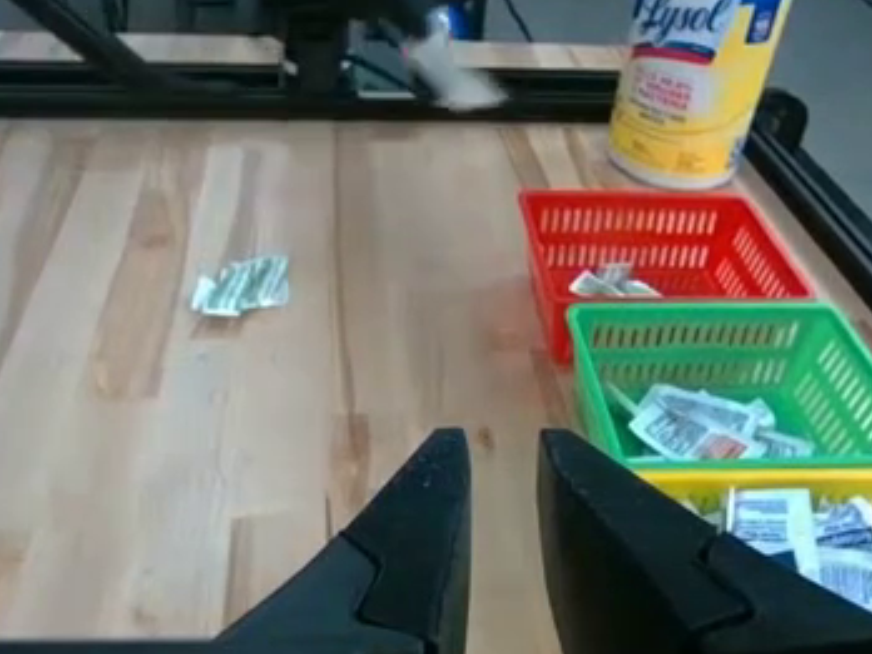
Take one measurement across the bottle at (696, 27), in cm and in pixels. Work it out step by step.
Real size ≈ 10.1 cm
Opposite edges: (635, 12), (774, 47)
Apparent size = √((774 − 635)² + (47 − 12)²) = 143 px
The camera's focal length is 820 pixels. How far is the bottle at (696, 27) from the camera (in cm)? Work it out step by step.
Depth = focal length × real size ÷ apparent size = 820 × 10.1 ÷ 143 = 57.9 cm
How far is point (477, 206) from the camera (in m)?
0.61
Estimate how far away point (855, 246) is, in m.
0.58
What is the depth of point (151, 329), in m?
0.47
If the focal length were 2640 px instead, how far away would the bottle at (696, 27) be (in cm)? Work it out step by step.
Depth = focal length × real size ÷ apparent size = 2640 × 10.1 ÷ 143 = 186.5 cm
